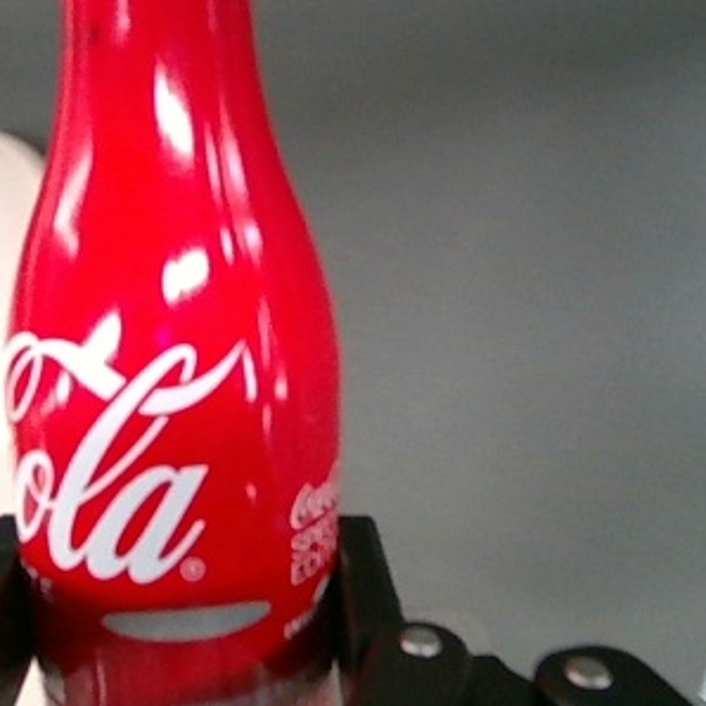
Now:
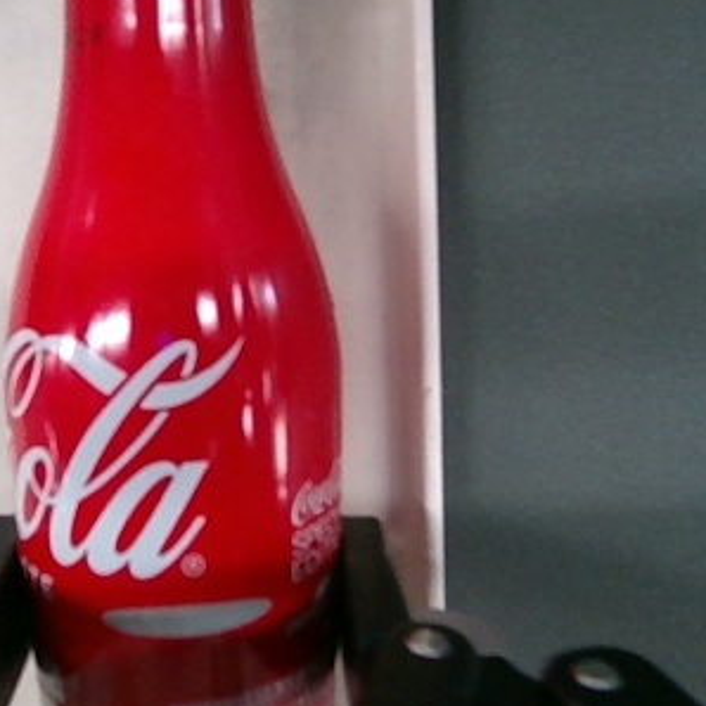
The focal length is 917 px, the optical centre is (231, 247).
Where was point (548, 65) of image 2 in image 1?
hidden
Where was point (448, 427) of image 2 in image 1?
hidden
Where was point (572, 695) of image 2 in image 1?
on the gripper
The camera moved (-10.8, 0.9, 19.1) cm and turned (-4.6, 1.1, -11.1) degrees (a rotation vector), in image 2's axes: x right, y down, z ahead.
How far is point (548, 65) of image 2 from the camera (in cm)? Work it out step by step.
In image 1: hidden, so can't triangulate
Depth ≈ 17.0 cm
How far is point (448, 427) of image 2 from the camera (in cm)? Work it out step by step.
In image 1: hidden, so can't triangulate
Depth ≈ 17.7 cm
